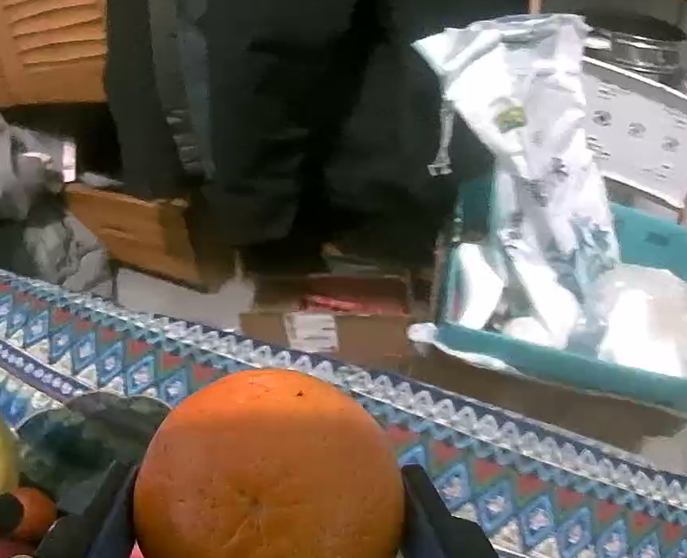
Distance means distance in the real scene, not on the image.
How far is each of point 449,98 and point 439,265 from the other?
20.9cm

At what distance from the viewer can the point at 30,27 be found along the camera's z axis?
63.5cm

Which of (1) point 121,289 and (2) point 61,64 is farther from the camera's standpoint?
(1) point 121,289

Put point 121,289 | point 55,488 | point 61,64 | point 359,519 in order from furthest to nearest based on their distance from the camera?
point 121,289
point 61,64
point 55,488
point 359,519

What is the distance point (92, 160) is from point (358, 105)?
0.678 m

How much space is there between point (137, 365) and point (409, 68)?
41.6 cm

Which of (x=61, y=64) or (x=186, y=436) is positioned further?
(x=61, y=64)

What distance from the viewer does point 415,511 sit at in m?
0.094

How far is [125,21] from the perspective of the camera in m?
0.515

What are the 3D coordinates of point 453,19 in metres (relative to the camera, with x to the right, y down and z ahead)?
(0.127, -0.283, 0.472)

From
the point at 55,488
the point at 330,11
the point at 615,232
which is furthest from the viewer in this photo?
the point at 615,232

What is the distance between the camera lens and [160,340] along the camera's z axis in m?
0.426

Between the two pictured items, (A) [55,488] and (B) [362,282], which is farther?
(B) [362,282]

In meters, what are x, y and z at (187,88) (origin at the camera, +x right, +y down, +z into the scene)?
(-0.173, -0.229, 0.526)

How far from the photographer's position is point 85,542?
70 mm

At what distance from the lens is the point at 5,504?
0.447ft

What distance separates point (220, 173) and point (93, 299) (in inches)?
8.14

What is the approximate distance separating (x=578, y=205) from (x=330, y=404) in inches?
21.60

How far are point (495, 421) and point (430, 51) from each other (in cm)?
32.9

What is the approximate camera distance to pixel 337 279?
2.736ft

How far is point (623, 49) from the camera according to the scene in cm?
60.3

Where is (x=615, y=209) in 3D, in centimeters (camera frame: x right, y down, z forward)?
(38.0, -10.8, 60.6)

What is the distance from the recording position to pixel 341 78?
529 millimetres
